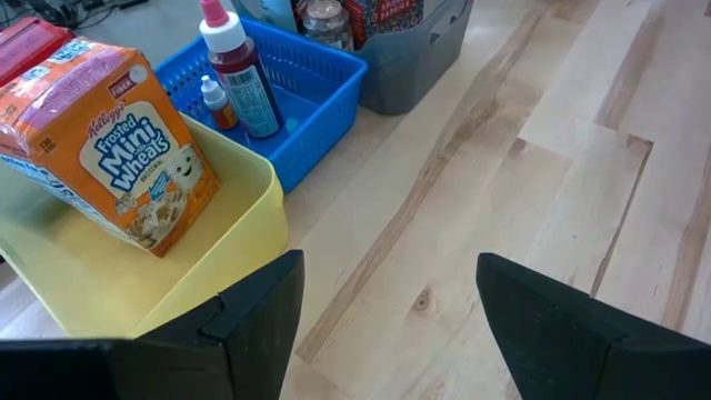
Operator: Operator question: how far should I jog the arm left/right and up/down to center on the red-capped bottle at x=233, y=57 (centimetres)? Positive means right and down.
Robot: -9.7, -6.6
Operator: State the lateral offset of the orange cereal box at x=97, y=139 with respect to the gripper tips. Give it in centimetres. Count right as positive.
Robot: -14.5
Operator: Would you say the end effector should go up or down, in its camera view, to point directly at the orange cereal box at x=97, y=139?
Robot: up
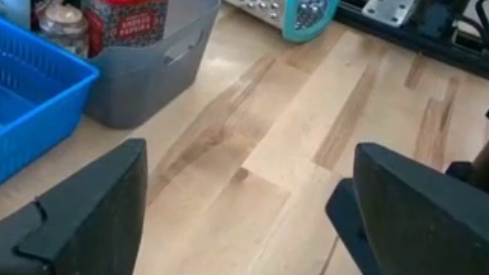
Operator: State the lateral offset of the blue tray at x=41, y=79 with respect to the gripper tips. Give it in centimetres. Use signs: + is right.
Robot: -14.1
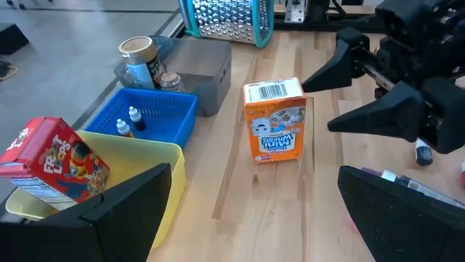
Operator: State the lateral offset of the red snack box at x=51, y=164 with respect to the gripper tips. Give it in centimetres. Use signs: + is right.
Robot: -21.8
